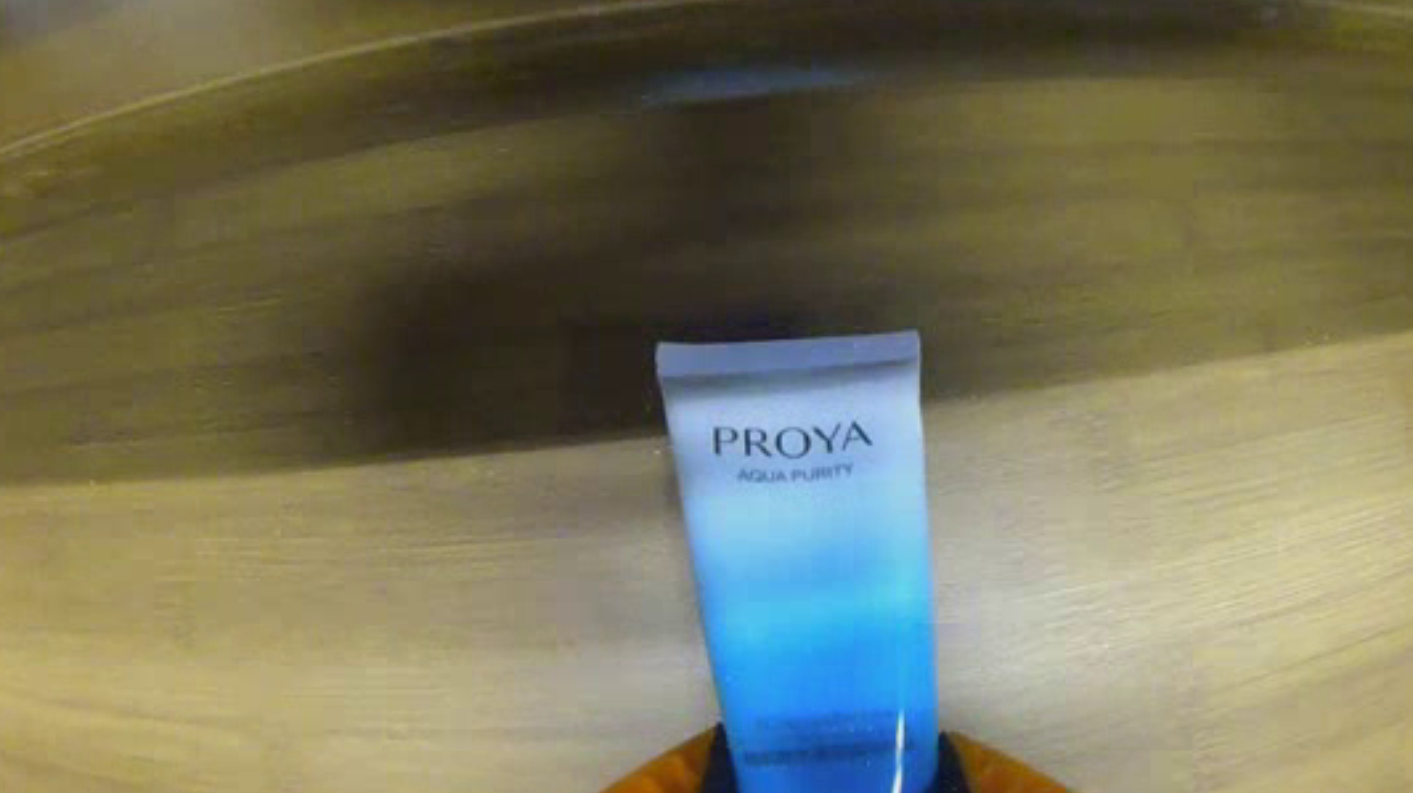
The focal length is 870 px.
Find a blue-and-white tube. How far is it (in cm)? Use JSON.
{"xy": [812, 640], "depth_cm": 11.9}
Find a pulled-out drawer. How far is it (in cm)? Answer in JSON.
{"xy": [306, 640], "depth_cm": 15.2}
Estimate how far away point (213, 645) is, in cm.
14.8
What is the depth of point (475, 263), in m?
0.187
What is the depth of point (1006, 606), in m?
0.166
